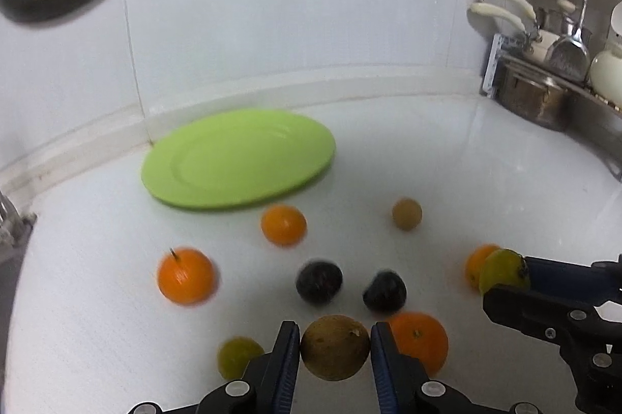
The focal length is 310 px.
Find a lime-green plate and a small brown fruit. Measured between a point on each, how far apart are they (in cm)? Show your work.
Lime-green plate: pixel (236, 157), depth ~ 32.9 cm
Small brown fruit: pixel (407, 214), depth ~ 25.1 cm
Difference in the image plane ~ 18.6 cm
Depth difference = 32.9 - 25.1 = 7.8 cm
Straight-line distance = sqrt(difference in the image plane**2 + depth difference**2) = sqrt(18.6**2 + 7.8**2) = 20.2 cm
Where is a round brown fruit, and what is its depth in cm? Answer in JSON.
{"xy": [335, 346], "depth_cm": 10.9}
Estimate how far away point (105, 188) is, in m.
0.29
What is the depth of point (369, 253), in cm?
24.1
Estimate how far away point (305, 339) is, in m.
0.12
